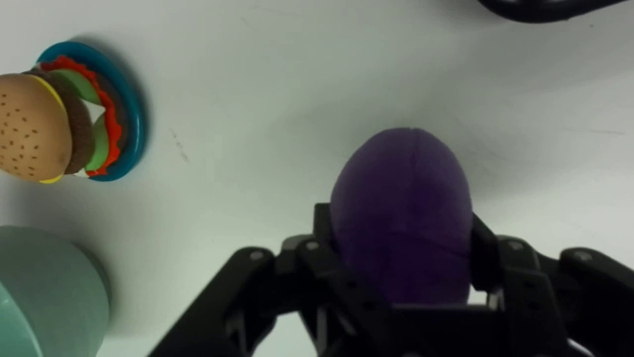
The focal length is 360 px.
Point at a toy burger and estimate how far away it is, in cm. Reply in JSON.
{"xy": [71, 120], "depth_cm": 21.8}
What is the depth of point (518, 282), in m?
0.097
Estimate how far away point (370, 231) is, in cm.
13.5
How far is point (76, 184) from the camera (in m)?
0.294
